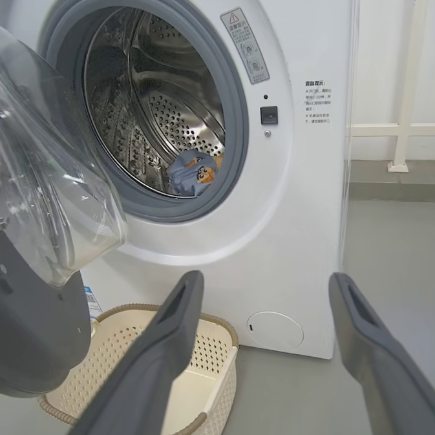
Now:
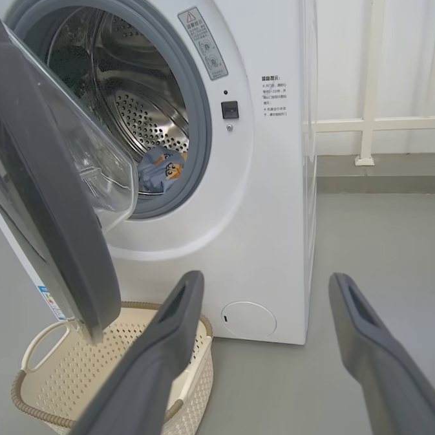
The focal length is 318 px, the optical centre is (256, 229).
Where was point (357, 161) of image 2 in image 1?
[390, 167]
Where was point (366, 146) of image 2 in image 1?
[401, 152]
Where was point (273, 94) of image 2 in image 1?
[316, 100]
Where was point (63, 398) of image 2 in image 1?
[87, 398]
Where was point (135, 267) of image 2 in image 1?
[163, 271]
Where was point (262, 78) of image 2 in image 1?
[305, 83]
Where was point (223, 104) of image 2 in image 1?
[262, 109]
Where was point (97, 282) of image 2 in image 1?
moved
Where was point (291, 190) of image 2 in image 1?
[330, 200]
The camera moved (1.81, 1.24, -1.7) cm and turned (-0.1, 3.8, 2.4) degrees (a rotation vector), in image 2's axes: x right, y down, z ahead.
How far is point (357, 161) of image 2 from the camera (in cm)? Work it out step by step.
Match in image 1: (390, 167)
Lens distortion: small
With the camera's turn undone = (390, 167) rotated by (0.1, -3.8, -2.4) degrees = (363, 163)
Parallax in x = 363 - 357 = 6 px, too small to triangulate
Estimated depth ≈ 114.5 cm
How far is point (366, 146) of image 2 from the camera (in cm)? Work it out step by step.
Match in image 1: (401, 152)
Lens distortion: small
With the camera's turn undone = (401, 152) rotated by (0.1, -3.8, -2.4) degrees = (373, 148)
Parallax in x = 373 - 366 = 7 px, too small to triangulate
Estimated depth ≈ 111.2 cm
